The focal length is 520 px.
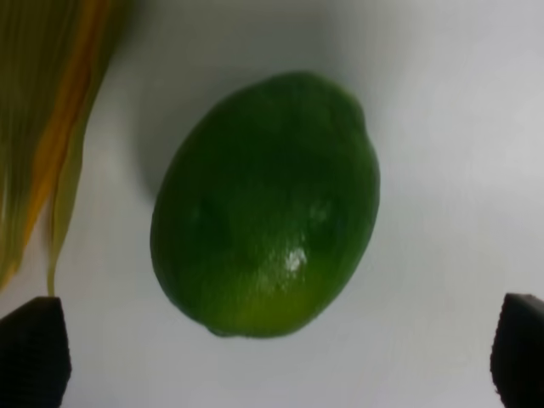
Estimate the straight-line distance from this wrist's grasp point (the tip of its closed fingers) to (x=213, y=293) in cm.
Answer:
3.2

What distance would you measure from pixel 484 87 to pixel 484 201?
4.2cm

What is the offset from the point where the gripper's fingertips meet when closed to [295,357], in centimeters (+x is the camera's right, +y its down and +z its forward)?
(0.7, 3.8, 11.0)

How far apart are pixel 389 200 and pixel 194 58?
0.087m

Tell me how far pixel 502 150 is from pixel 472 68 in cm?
3.2

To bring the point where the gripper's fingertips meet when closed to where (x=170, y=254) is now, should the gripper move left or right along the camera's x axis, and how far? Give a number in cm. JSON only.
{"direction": "left", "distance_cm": 3.2}

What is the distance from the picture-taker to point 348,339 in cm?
22.3

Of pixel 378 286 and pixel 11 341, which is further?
pixel 378 286

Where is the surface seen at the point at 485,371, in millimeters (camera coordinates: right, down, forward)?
(91, 72, 225)

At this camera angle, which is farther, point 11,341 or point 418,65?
point 418,65

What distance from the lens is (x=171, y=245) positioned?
0.148m

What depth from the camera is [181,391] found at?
0.243 m

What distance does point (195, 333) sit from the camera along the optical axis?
0.750 feet

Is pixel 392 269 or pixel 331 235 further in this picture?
pixel 392 269

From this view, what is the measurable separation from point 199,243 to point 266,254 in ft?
0.063

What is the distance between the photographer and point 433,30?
168 mm

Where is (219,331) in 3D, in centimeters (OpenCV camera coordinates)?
(-1.6, 3.8, 15.6)

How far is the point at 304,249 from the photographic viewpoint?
0.141 meters

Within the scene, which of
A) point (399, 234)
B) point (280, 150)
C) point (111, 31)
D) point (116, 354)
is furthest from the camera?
point (116, 354)

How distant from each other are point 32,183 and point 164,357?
4.10 inches

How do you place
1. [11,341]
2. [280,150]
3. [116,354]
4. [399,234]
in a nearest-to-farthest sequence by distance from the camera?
[11,341] → [280,150] → [399,234] → [116,354]

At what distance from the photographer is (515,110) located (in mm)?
177

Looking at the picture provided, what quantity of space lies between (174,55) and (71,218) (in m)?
0.080

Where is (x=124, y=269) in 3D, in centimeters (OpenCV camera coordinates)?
(-6.2, 2.7, 21.6)

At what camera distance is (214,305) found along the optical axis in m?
0.148

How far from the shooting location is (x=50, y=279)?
221mm

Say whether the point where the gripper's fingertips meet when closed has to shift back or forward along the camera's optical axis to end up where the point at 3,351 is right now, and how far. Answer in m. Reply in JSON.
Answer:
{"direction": "back", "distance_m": 0.027}
